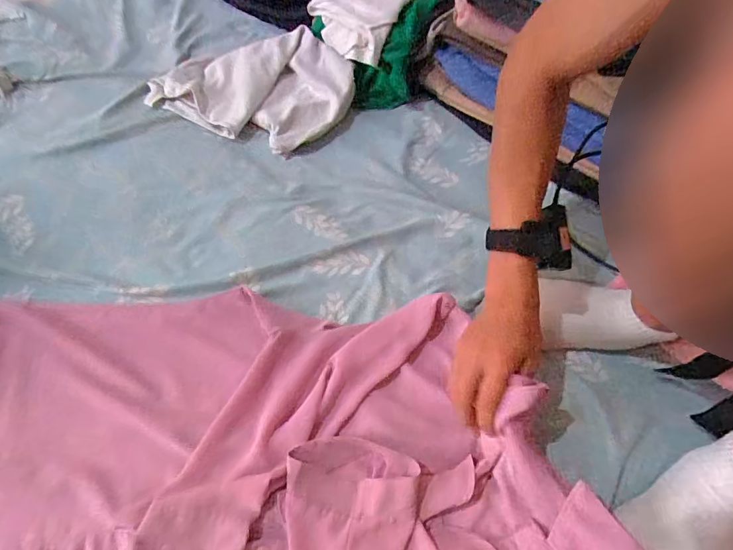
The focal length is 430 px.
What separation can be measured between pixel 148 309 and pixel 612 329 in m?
0.54

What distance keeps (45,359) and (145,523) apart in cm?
22.1

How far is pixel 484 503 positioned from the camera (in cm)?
44.5

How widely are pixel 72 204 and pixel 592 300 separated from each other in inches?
27.30

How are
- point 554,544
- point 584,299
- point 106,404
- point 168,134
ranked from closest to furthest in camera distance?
1. point 554,544
2. point 106,404
3. point 584,299
4. point 168,134

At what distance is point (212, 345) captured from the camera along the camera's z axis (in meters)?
0.50

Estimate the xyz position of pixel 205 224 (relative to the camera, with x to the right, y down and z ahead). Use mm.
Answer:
(-220, -69, 592)

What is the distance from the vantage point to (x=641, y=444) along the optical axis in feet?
1.57

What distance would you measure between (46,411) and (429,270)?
0.47 meters

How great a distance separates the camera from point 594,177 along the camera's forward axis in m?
0.61

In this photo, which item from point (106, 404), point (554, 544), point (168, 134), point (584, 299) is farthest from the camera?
point (168, 134)

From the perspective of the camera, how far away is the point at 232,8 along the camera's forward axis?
81.0 centimetres

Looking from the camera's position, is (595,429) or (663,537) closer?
(663,537)

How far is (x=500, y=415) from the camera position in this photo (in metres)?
0.40

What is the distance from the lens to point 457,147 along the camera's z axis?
684mm

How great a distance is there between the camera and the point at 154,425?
18.31 inches

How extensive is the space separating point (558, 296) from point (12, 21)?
0.96 m

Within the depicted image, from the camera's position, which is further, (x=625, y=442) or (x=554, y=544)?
(x=625, y=442)

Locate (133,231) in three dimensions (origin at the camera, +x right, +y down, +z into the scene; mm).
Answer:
(-311, -58, 578)

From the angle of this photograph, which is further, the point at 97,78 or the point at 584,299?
the point at 97,78

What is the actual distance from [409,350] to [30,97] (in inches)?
27.22

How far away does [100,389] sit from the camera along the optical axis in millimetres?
480

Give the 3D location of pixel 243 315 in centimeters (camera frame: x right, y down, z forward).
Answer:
(-14.5, 4.7, 51.2)
